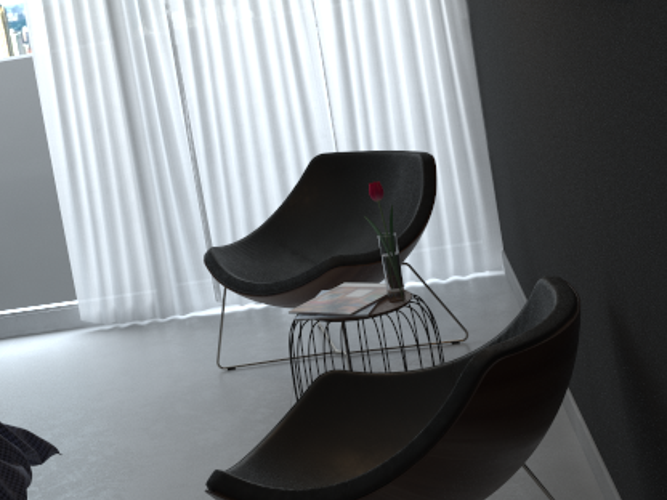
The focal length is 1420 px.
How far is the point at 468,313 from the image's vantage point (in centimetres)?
558

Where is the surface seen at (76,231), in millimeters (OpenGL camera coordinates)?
(-1117, 79, -6101)

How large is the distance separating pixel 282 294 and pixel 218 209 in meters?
1.27

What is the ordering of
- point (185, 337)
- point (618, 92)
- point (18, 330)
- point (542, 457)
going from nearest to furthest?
point (618, 92)
point (542, 457)
point (185, 337)
point (18, 330)

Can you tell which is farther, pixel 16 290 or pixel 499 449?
pixel 16 290

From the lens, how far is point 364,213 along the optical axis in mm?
5415

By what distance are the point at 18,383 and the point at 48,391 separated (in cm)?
23

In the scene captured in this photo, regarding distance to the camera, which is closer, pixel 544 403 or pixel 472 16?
pixel 544 403

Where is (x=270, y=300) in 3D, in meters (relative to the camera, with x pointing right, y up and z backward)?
(-0.22, -0.17, -4.93)

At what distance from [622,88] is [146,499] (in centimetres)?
221

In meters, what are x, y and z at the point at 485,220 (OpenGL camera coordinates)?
(0.63, 0.13, -6.06)

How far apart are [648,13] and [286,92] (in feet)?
12.7

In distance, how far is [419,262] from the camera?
6.08 m

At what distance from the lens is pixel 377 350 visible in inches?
207

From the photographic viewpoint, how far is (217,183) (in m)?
6.03

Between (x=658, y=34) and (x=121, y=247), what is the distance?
426 centimetres

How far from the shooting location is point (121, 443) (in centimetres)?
467

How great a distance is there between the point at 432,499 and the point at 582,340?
103cm

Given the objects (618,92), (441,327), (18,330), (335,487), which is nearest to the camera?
(618,92)

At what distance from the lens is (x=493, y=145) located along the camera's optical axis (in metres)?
5.72

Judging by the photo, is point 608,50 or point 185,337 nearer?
point 608,50

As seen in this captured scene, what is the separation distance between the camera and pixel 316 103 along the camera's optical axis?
5.97 metres

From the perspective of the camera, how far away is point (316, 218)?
5.48 metres
